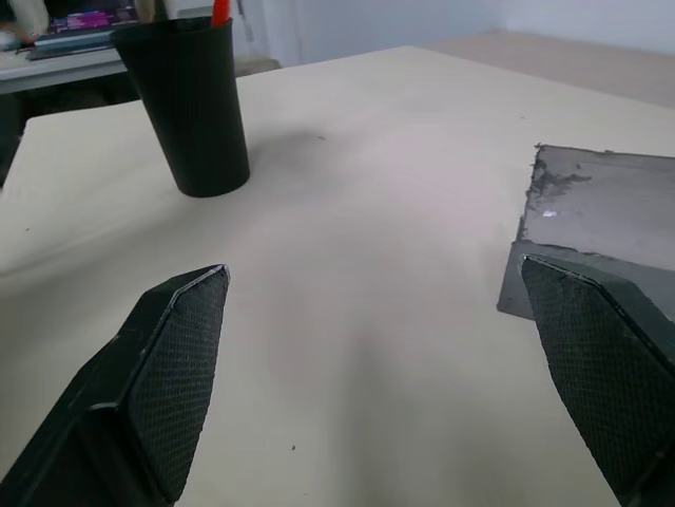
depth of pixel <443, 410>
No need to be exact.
Roughly 0.16 meters from the viewpoint.
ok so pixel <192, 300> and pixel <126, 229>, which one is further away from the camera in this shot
Pixel <126, 229> is further away.
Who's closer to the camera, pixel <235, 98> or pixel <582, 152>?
Pixel <582, 152>, by the look of it.
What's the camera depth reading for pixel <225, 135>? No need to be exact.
Roughly 0.30 meters from the viewpoint.
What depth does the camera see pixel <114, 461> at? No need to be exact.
Roughly 0.06 meters from the viewpoint.
